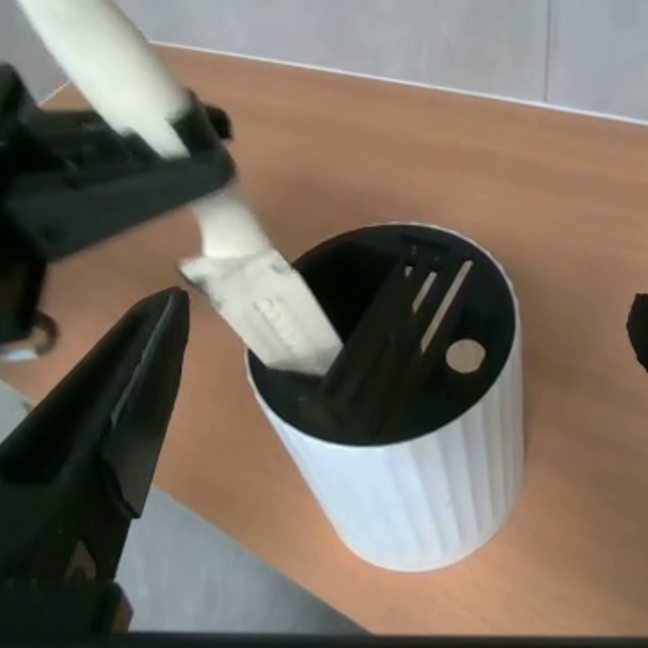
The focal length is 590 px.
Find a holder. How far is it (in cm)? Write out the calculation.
Pixel: (427, 486)
Opposite edges: (259, 402), (522, 394)
Apparent span = sqrt((522 - 259)**2 + (402 - 394)**2) = 263 px
Actual span ~ 13.7 cm
Depth = focal length * actual span / apparent span = 590 * 13.7 / 263 = 30.7 cm
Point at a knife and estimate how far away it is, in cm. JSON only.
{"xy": [256, 297], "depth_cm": 27.2}
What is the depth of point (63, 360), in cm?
63.1
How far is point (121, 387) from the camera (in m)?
0.090
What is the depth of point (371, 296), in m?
0.336
